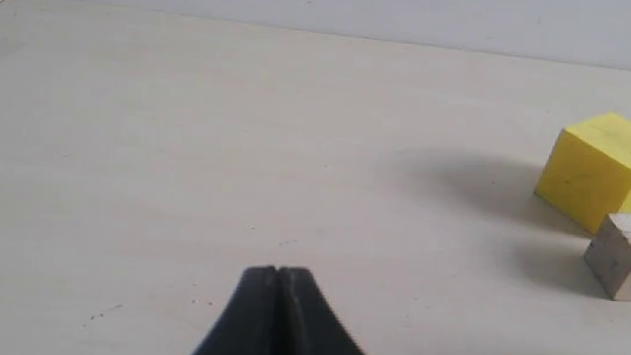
[request] Once the photo is flipped left to right, which side of the frame holds the yellow cube at pixel [598, 174], right or left?
[A] left
[B] right
[reply] [A]
[request] Which side edge of the image is the smallest cube at pixel [625, 256] close to, right or left?
[A] left
[B] right
[reply] [B]
